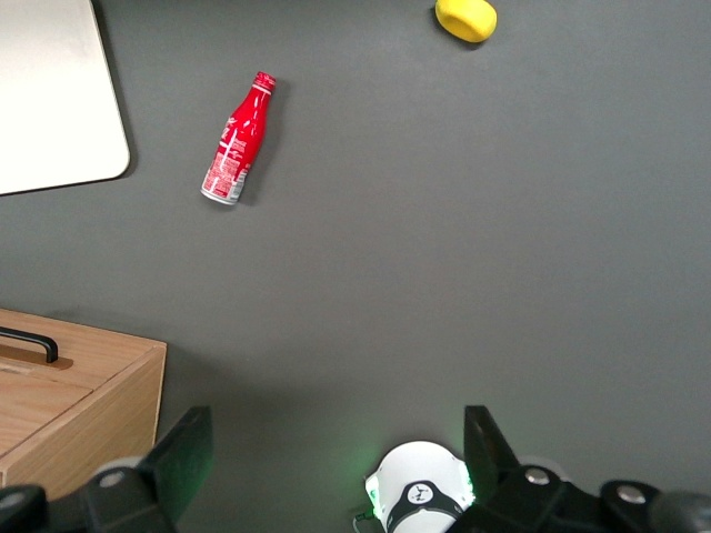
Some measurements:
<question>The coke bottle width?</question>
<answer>Approx. 5.3 cm.</answer>
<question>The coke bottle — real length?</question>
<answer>Approx. 19.0 cm.</answer>
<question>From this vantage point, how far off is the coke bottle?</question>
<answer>Approx. 58.9 cm.</answer>
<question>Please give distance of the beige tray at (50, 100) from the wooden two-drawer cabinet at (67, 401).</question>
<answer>Approx. 43.6 cm.</answer>
